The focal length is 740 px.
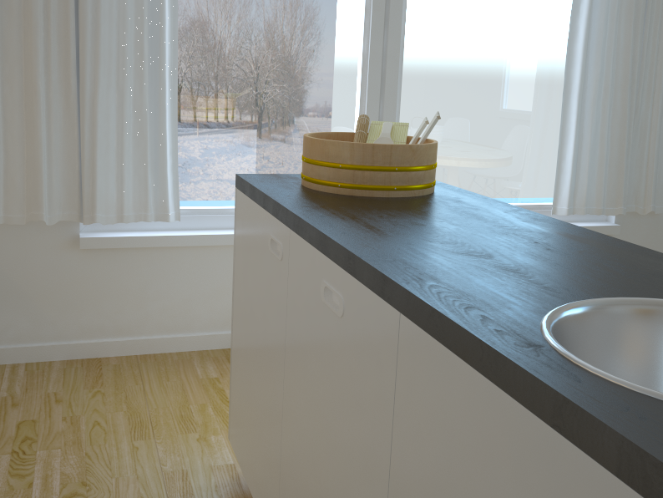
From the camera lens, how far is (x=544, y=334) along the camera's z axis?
3.01 feet

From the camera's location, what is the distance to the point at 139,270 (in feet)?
10.5

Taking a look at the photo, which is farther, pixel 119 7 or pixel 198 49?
pixel 198 49

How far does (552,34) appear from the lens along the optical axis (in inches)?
146

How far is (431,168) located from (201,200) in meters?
1.59

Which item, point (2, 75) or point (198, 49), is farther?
point (198, 49)

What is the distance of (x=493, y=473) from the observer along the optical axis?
88 cm

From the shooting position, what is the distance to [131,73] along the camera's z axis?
2915 mm

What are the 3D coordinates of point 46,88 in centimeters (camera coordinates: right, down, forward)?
(-112, -63, 284)

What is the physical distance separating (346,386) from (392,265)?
26cm

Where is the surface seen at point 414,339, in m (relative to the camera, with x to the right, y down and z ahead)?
(0.12, 0.13, 1.07)

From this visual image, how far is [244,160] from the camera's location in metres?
3.34

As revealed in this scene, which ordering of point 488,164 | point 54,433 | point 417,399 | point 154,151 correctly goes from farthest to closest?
point 488,164 → point 154,151 → point 54,433 → point 417,399

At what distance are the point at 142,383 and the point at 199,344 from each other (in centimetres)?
42

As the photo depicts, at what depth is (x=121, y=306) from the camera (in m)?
3.22

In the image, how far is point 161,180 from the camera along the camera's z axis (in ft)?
10.0

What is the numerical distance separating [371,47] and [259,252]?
176 centimetres

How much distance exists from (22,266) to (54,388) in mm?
524

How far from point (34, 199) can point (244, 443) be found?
4.55ft

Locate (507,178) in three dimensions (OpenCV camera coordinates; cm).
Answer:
(91, -37, 382)

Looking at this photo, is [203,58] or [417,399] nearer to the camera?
[417,399]

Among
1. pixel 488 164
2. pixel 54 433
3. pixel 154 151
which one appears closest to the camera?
pixel 54 433

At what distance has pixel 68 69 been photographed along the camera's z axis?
9.32ft
